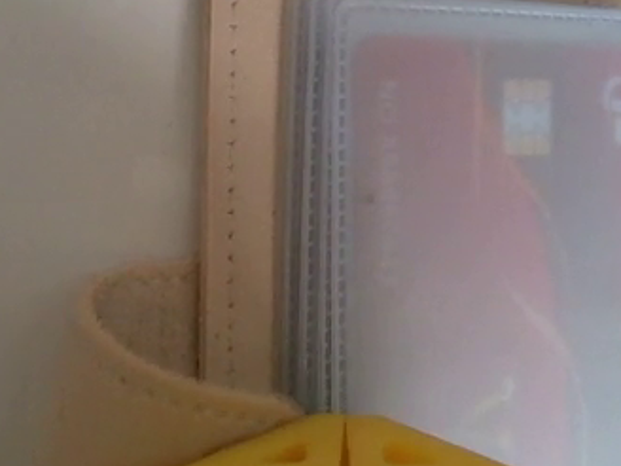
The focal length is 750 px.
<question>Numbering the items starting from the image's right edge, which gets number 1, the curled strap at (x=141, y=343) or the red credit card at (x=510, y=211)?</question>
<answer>The red credit card.</answer>
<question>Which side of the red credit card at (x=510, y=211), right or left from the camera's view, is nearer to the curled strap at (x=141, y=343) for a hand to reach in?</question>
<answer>Left.</answer>
